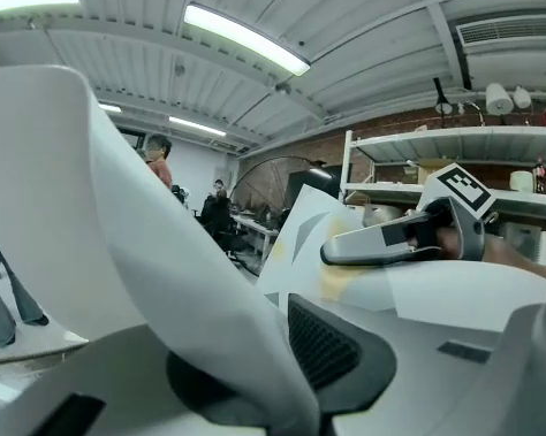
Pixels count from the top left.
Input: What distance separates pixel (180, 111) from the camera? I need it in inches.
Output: 121.5in.
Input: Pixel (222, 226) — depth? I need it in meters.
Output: 2.750m.
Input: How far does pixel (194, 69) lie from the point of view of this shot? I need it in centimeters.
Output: 192.1cm.
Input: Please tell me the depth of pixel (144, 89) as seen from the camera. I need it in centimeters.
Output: 234.5cm.
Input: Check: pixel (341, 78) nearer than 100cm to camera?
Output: Nope.
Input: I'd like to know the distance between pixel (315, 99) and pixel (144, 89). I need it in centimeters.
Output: 314.5cm.
